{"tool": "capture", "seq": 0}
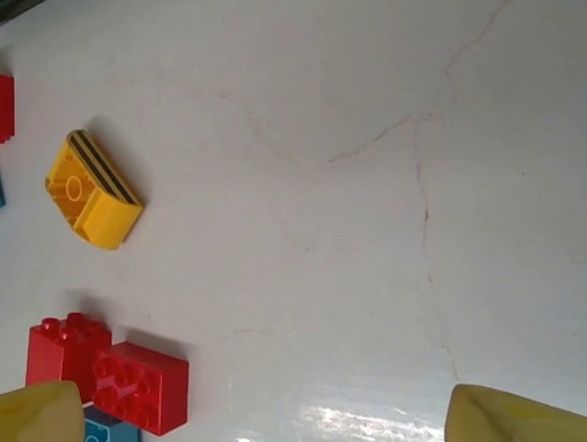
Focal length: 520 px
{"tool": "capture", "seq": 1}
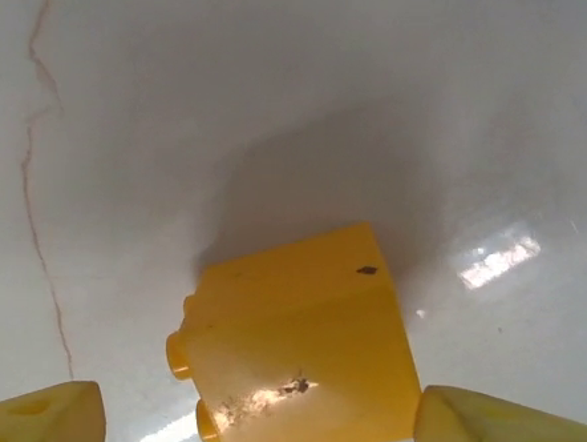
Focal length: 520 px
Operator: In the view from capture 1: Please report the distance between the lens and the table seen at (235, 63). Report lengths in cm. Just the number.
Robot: 10.3
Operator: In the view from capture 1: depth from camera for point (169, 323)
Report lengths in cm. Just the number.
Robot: 12.1
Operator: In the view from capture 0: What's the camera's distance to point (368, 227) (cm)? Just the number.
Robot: 20.3
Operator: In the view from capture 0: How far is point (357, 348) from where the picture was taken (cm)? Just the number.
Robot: 20.8
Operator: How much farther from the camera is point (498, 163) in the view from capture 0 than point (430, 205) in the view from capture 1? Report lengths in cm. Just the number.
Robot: 6.6
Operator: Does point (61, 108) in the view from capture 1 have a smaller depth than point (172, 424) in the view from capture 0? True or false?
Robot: True.
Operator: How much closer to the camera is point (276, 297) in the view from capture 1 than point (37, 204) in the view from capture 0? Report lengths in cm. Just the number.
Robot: 22.3
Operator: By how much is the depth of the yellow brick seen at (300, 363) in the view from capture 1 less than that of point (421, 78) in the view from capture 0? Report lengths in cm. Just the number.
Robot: 10.0
